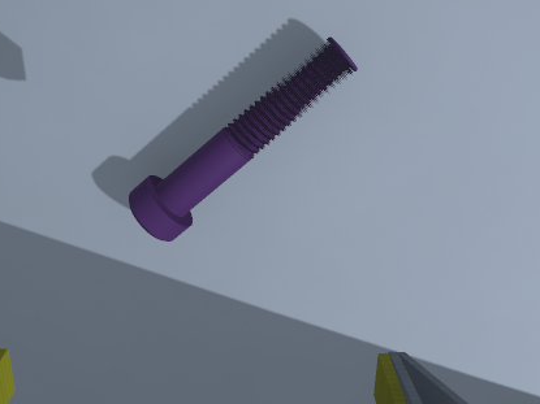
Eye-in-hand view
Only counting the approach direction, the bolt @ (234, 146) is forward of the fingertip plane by 9.5 cm.
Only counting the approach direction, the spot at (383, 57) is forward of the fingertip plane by 11.7 cm.
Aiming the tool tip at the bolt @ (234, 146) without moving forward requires 0.5 cm right and 1.4 cm up.
